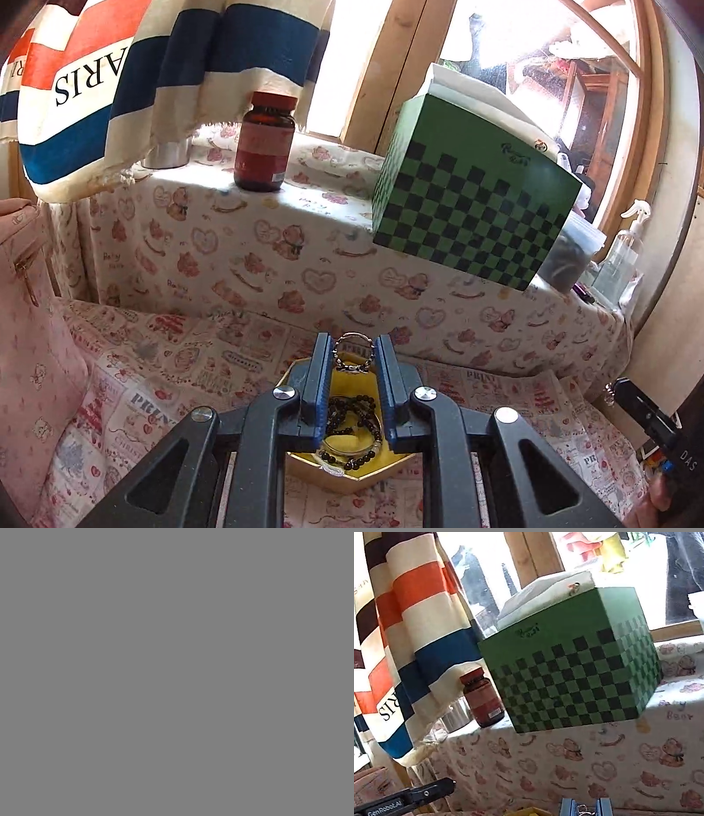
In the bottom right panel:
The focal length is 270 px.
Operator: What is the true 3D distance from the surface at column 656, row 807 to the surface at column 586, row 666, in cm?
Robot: 20.7 cm.
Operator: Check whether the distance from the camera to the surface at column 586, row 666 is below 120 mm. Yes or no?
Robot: No.
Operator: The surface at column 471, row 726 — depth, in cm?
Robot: 53.5 cm.
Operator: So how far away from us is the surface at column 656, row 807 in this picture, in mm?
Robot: 278 mm.
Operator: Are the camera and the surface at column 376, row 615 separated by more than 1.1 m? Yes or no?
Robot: No.
